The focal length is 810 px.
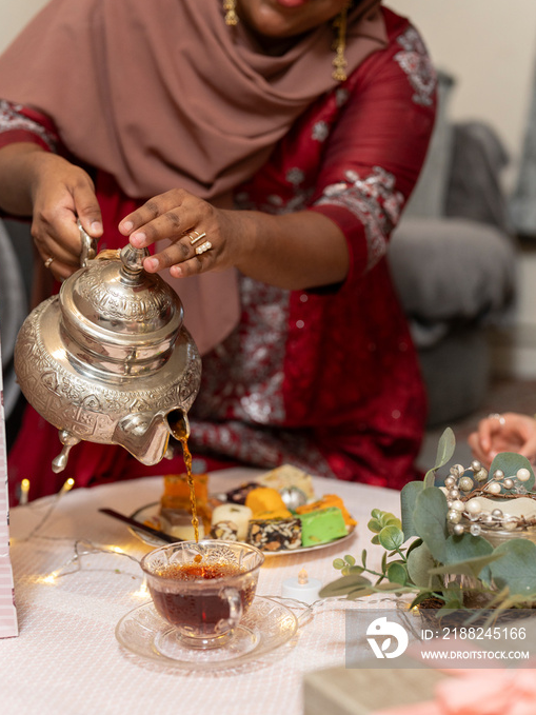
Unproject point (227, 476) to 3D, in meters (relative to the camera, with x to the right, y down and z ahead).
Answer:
(-0.06, 0.19, 1.28)

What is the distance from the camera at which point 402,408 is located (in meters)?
1.59

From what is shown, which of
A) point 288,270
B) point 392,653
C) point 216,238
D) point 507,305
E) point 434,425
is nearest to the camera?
point 392,653

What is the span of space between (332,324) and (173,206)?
73 centimetres

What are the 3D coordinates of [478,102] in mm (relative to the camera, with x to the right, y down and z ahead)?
(990, -1197, 3789)

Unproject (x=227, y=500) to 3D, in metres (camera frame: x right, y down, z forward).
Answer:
(-0.05, 0.18, 1.00)

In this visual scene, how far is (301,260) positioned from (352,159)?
272 mm

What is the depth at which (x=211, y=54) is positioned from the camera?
1254 mm

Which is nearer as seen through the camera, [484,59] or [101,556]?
[101,556]

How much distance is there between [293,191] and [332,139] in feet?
0.36

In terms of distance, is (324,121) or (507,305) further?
(507,305)

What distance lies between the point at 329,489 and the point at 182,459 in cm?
34

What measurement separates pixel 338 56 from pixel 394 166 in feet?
0.65

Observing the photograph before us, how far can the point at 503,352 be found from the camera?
3.94 m

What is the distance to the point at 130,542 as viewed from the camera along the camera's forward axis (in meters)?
0.94

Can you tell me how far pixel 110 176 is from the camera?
132cm

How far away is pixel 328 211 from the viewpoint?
1163mm

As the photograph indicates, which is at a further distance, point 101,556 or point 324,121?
point 324,121

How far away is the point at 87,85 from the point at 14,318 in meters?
0.45

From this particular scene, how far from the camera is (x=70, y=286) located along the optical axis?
730mm

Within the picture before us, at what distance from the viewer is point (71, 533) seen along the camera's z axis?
3.17 ft

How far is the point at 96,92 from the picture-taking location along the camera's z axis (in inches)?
49.7

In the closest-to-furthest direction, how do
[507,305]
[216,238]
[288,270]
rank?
[216,238], [288,270], [507,305]
